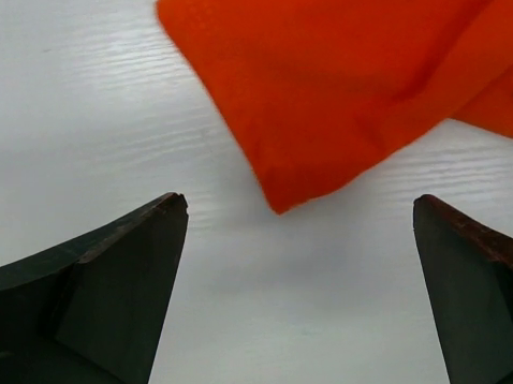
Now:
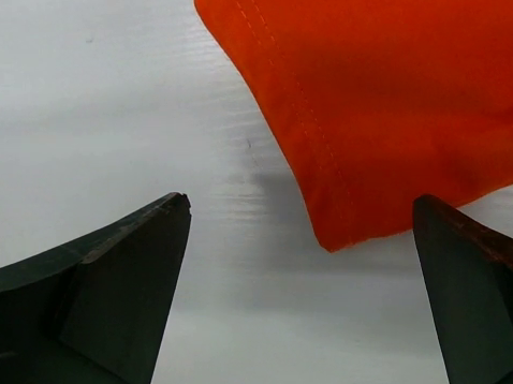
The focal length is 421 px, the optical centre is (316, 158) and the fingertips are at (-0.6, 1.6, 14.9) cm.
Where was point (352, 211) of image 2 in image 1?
[294, 178]
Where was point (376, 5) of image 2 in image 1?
[307, 19]
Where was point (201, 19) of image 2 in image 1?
[163, 29]
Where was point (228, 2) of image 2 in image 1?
[187, 15]
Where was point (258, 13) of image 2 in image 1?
[213, 24]
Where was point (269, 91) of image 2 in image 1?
[223, 86]
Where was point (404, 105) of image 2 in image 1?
[330, 94]
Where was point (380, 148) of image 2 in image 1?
[313, 127]
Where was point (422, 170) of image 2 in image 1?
[346, 141]
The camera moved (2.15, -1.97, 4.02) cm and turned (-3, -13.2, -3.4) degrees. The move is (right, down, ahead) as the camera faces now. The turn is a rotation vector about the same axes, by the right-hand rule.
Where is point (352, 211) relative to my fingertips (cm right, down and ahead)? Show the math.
Same point in image 1: (294, 178)
Lens distortion: small
Corrected for the turn = (294, 178) rotated by (3, 13.2, 3.4) degrees = (391, 158)
Parallax in y = 158 − 211 = -53 px
Pixels from centre = 158 − 158 = 0 px
Depth = (focal length × move down − pixels from centre × move ahead) / parallax = (421 × (-1.97) − 0 × 4.02) / (-53) = (-829.37 − 0) / (-53) = -829.37 / (-53) = 15.6 cm
Right of the camera = (x − centre x) × depth / focal length = (352 − 316) × 15.6 / 421 = 1.3 cm
Down from the camera = (y − centre y) × depth / focal length = (211 − 158) × 15.6 / 421 = 2.0 cm
From the fingertips = (right, down, depth) − fingertips = (1.3, 2.0, 15.6) − (-0.6, 1.6, 14.9) = (1.9, 0.4, 0.7) cm
Between the fingers? yes
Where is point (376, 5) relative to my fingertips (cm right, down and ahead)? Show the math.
Same point in image 1: (307, 19)
Lens distortion: small
Corrected for the turn = (307, 19) rotated by (3, 13.2, 3.4) degrees = (415, -7)
Parallax in x = 415 − 376 = 39 px
Pixels from centre = 415 − 316 = 99 px
Depth = (focal length × move right − pixels from centre × move ahead) / parallax = (421 × 2.15 − 99 × 4.02) / 39 = (905.15 − 397.98) / 39 = 507.17 / 39 = 13.0 cm
Right of the camera = (x − centre x) × depth / focal length = (376 − 316) × 13.0 / 421 = 1.9 cm
Down from the camera = (y − centre y) × depth / focal length = (5 − 158) × 13.0 / 421 = -4.7 cm
From the fingertips = (right, down, depth) − fingertips = (1.9, -4.7, 13.0) − (-0.6, 1.6, 14.9) = (2.5, -6.3, -1.9) cm
Between the fingers? no
